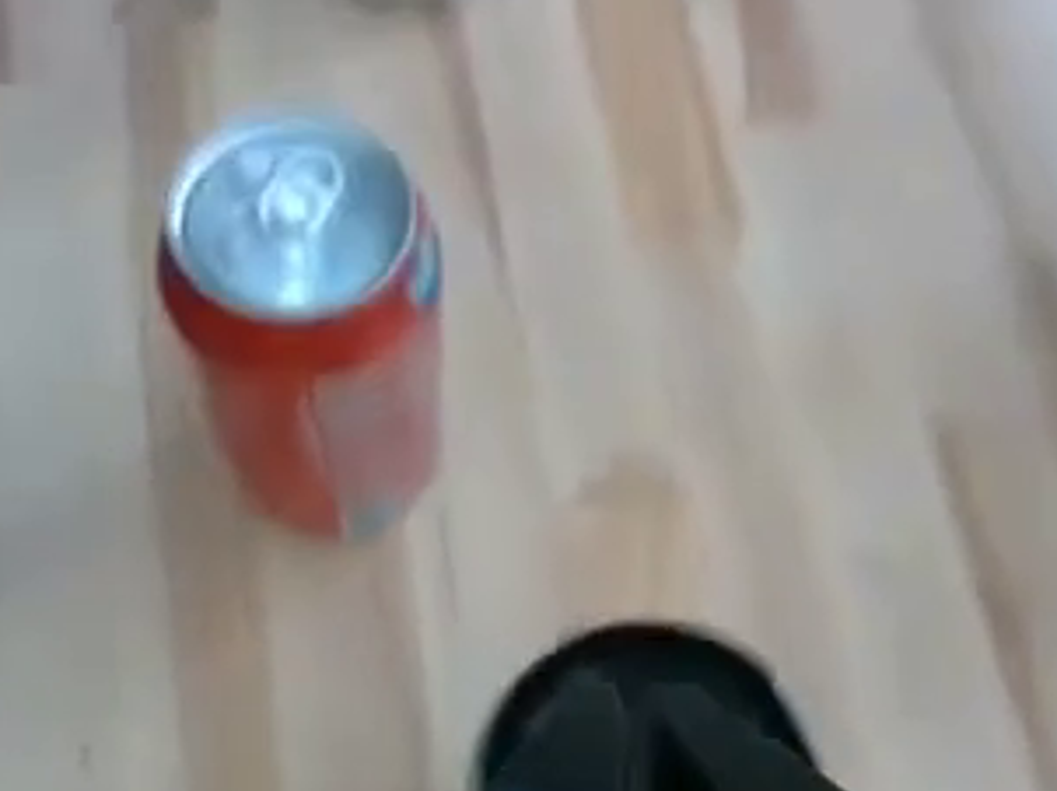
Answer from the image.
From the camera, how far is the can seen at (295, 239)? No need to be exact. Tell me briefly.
About 0.25 m from the camera.

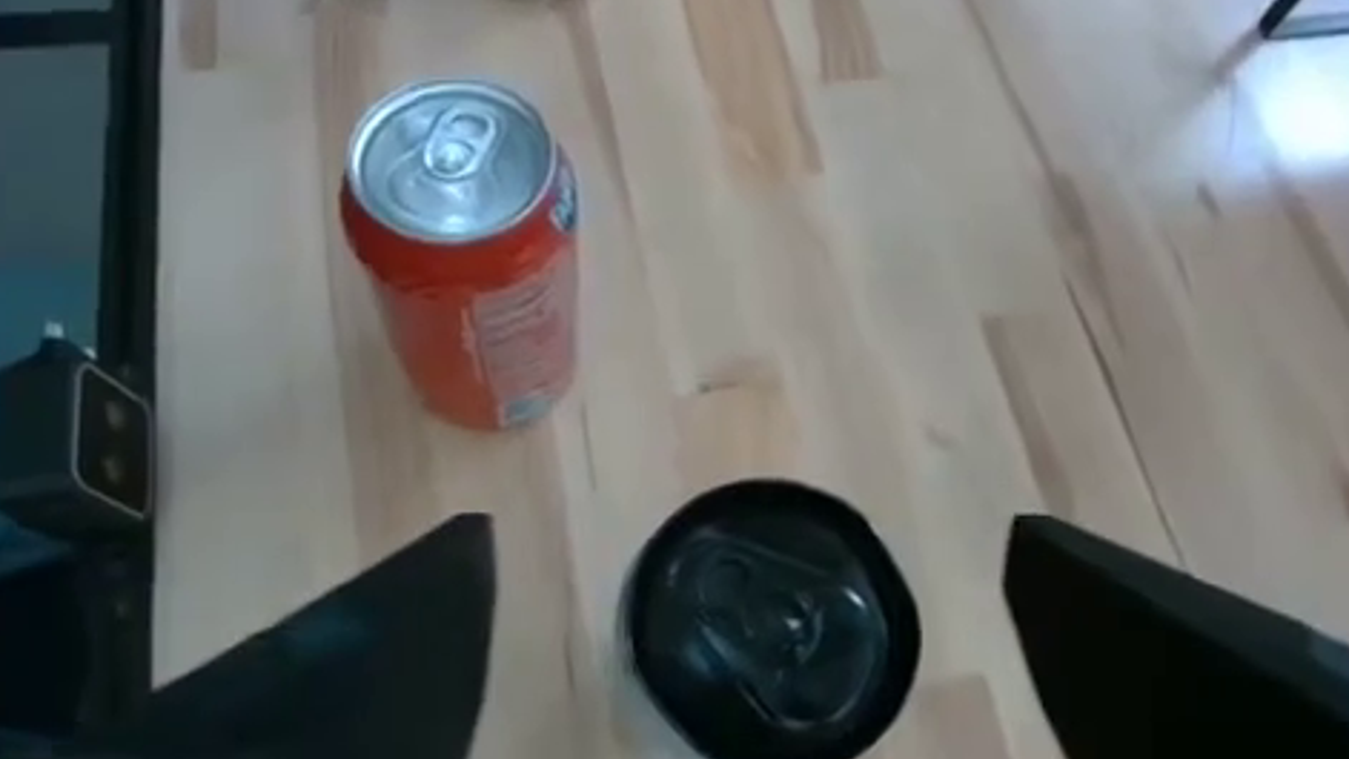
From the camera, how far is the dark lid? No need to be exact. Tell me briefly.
About 0.17 m from the camera.

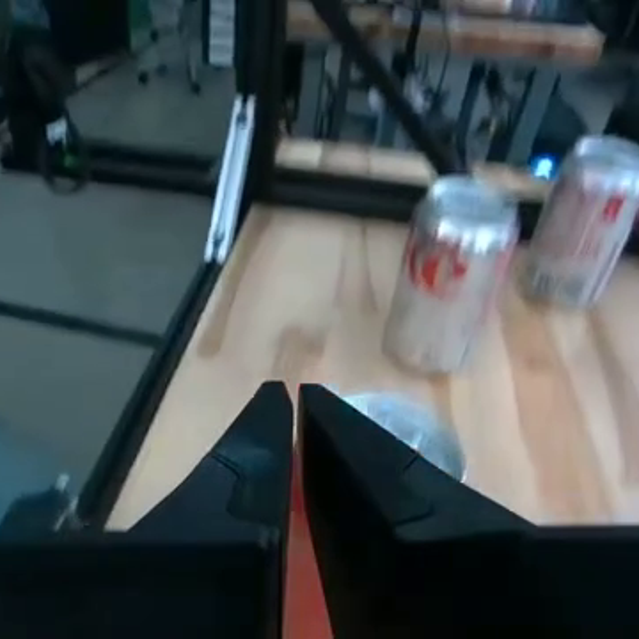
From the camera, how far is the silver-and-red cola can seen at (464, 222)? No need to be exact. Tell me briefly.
About 0.34 m from the camera.

